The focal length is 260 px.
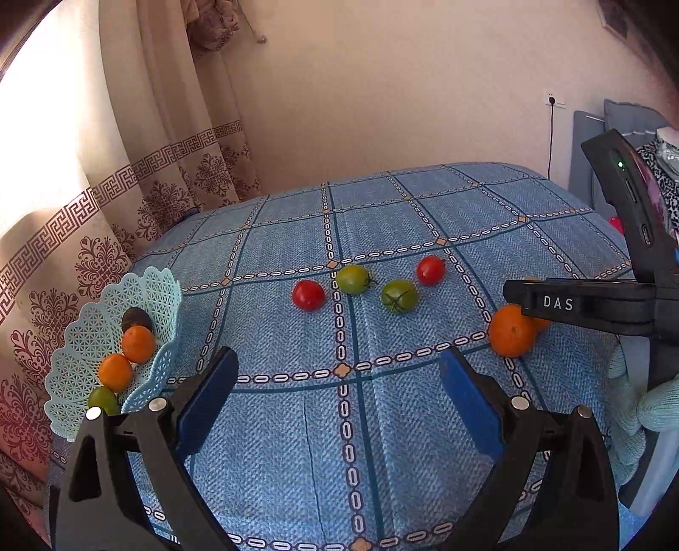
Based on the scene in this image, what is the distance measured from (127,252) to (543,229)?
2.486 ft

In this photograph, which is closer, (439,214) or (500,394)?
(500,394)

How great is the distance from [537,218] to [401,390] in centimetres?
30.1

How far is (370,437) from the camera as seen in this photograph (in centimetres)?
14.5

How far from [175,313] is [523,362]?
0.274 m

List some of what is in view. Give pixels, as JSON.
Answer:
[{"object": "lattice basket", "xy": [81, 365]}]

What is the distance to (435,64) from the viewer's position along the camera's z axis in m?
0.764

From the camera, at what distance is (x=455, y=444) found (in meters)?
0.128

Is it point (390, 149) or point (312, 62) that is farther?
point (390, 149)

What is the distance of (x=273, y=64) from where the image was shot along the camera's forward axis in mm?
775

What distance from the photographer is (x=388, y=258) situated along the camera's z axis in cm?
28.1

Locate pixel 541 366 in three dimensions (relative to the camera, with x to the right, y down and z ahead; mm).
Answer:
(157, 68, 146)

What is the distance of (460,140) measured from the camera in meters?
0.966

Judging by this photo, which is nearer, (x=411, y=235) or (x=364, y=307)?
(x=364, y=307)

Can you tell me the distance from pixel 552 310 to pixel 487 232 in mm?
189

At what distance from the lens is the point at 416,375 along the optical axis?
172mm

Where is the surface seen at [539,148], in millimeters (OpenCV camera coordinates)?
(1056, -676, 925)

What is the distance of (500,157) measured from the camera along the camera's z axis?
99.2 centimetres
